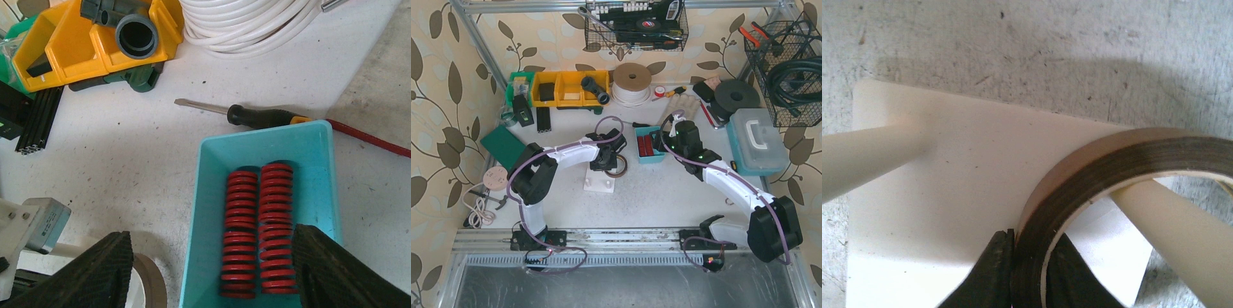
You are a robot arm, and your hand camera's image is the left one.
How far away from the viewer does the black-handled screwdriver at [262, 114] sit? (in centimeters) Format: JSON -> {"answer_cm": 28.2}
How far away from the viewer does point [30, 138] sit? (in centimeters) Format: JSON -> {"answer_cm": 49.0}
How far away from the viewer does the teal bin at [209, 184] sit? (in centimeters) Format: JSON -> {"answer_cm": 24.1}
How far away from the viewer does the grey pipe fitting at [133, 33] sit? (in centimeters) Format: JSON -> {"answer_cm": 37.5}
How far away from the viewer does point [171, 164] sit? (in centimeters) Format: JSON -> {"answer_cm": 34.0}
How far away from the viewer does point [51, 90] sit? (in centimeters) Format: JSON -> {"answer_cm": 53.2}
